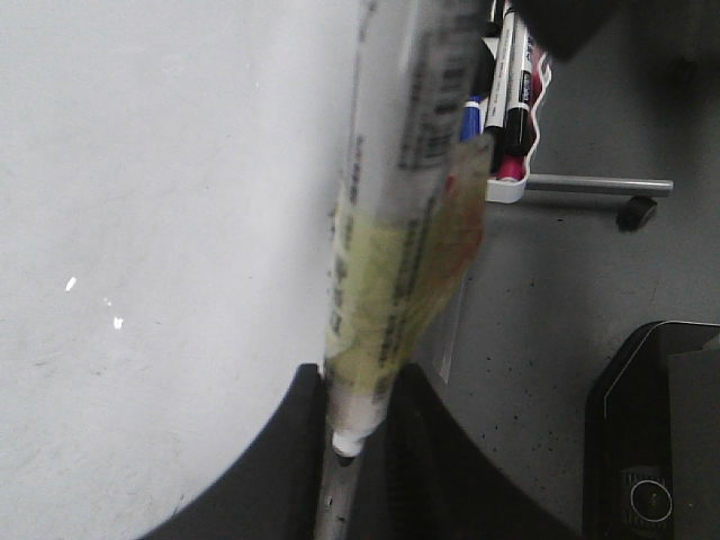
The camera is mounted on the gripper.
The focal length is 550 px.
**I want to know how far the marker at pixel (407, 214) is from the camera. [centimetres]**
7.5 cm

**I want to know how far point (496, 475) is from the camera. [centimetres]**
7.5 cm

**I want to know how far point (632, 487) is from the camera. [centimetres]**
74.3 cm

